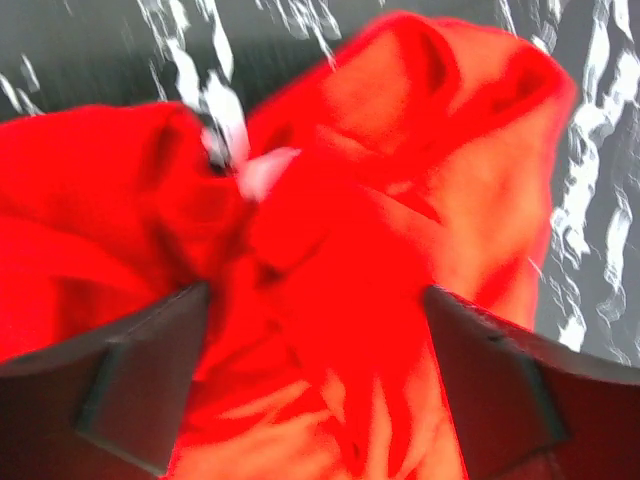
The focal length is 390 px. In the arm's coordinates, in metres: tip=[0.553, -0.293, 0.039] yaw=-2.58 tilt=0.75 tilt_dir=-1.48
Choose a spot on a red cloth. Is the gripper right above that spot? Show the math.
Red cloth: pixel (414, 187)
Going straight down, the gripper lands at: (316, 294)
Error right in the image ≈ 0.035 m
Error up in the image ≈ 0.041 m
Image right, in the arm's axes = (cos(yaw), sin(yaw)) = (cos(-2.58), sin(-2.58)) = (-0.846, -0.533)
Image up, in the arm's axes = (-sin(yaw), cos(yaw)) = (0.533, -0.846)
Move = error right * image right + error up * image up = 0.035 * (-0.846, -0.533) + 0.041 * (0.533, -0.846) = (-0.008, -0.053) m
Target = tip + move = (0.553, -0.293) + (-0.008, -0.053) = (0.545, -0.346) m
Distance to move = sqrt((-0.008)^2 + (-0.053)^2) = 0.054 m
Lined up (within 0.02 m)? 0.054 >= 0.02, so no
